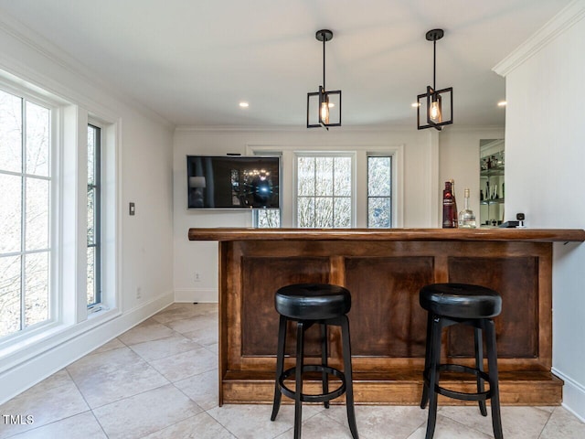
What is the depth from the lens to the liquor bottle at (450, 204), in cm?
213.7
